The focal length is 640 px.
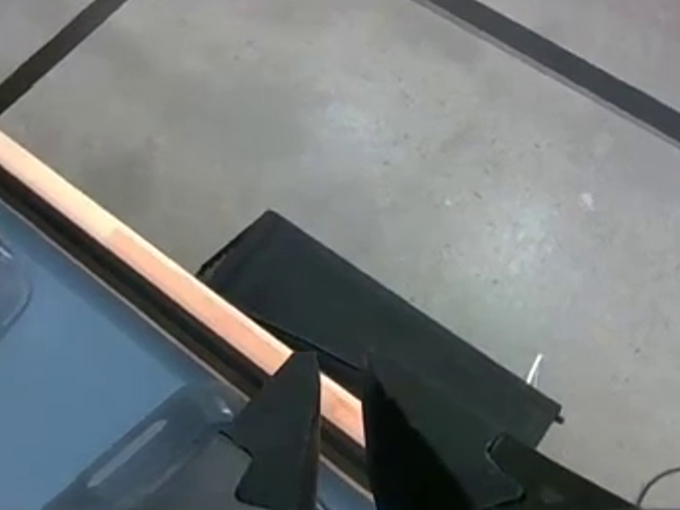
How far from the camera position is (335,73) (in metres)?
1.552

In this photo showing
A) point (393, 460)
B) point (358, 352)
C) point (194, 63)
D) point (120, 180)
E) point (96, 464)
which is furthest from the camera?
point (194, 63)

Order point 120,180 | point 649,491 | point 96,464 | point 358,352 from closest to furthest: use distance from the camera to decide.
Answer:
point 96,464 → point 358,352 → point 649,491 → point 120,180

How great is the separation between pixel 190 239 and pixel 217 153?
22.2 cm

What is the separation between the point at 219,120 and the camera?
58.82 inches

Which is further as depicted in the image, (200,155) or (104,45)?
(104,45)

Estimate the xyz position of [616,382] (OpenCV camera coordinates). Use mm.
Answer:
(538, 249, 1278)

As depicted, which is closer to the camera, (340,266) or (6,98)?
(340,266)

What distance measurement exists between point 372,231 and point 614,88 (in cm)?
68.1

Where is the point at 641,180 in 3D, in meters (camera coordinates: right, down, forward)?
(0.659, -0.162, 1.451)

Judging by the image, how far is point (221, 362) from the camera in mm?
433

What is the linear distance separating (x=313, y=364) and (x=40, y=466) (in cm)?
39.0

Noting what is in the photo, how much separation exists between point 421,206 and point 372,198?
10.8 cm

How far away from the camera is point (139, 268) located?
0.451 m

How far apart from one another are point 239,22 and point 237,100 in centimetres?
23.8

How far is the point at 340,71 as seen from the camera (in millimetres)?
1555

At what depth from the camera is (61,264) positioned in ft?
1.523

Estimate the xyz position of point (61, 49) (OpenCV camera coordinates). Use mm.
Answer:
(-709, -522, 1579)

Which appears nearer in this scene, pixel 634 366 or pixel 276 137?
pixel 634 366

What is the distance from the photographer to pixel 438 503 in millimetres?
71

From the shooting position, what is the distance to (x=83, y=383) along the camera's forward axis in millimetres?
431

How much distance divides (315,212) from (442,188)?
0.286 m

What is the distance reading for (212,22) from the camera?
5.279 ft
